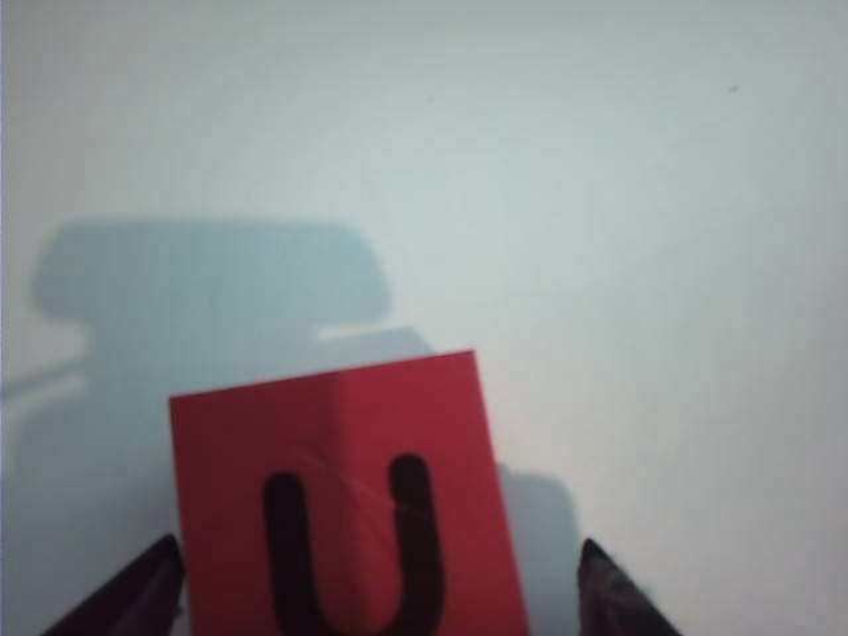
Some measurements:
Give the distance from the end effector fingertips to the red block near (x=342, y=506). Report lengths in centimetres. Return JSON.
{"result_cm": 1.0}
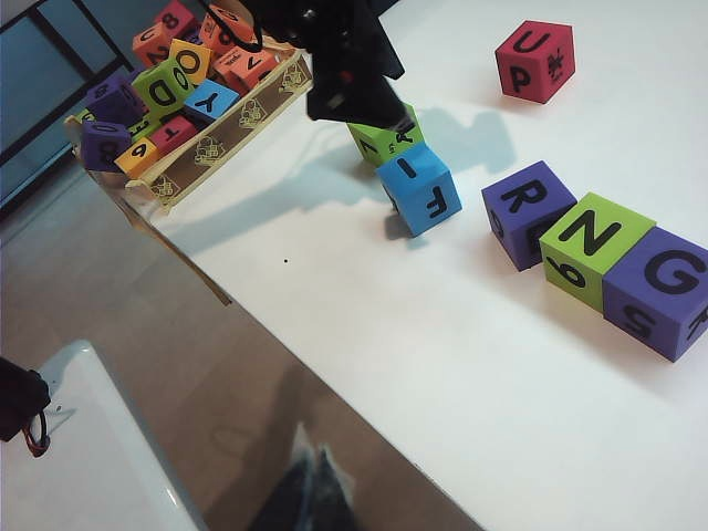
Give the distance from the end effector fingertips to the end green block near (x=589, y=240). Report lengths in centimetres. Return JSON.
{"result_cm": 28.2}
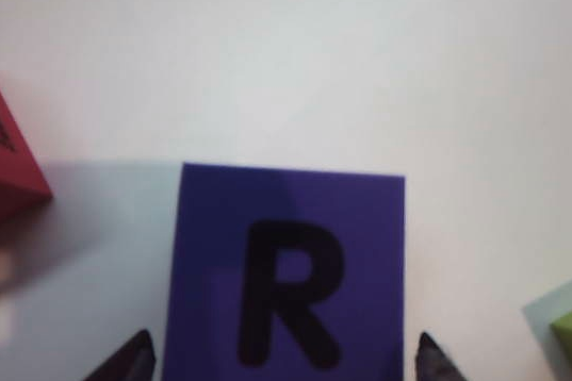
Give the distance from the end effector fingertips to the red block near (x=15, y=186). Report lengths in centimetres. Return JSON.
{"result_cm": 9.0}
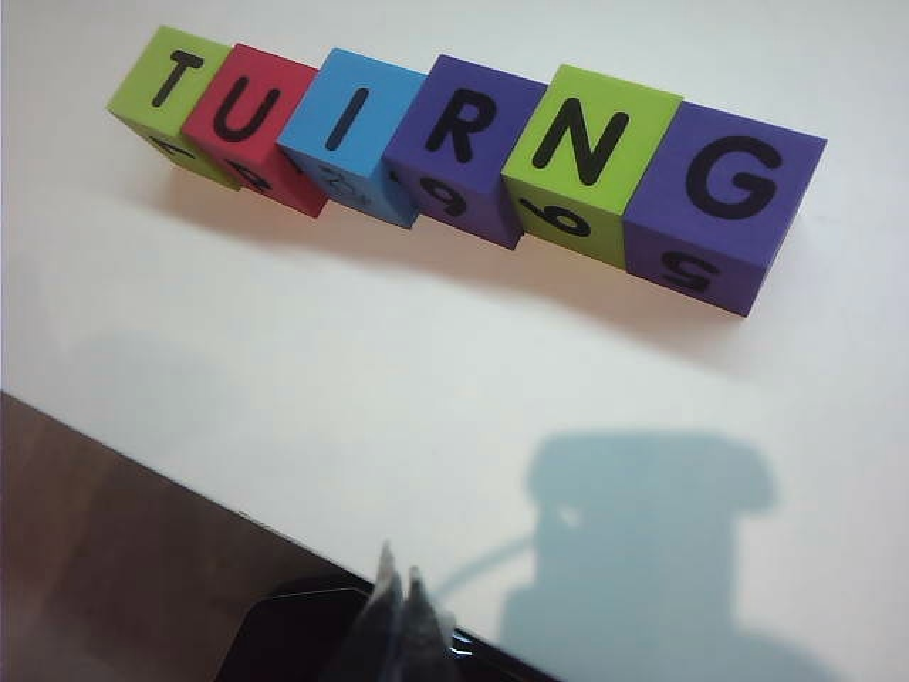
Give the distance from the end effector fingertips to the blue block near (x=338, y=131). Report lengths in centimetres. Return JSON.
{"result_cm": 21.7}
